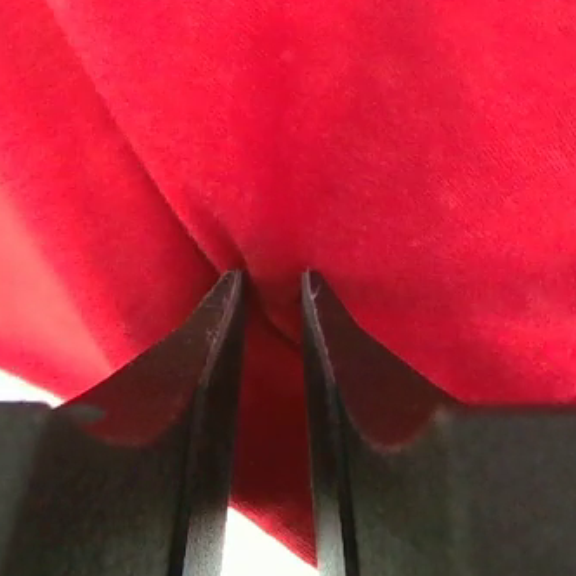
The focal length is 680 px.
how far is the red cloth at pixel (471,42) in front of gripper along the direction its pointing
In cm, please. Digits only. 1.2
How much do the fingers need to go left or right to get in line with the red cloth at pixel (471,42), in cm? right: 3.4
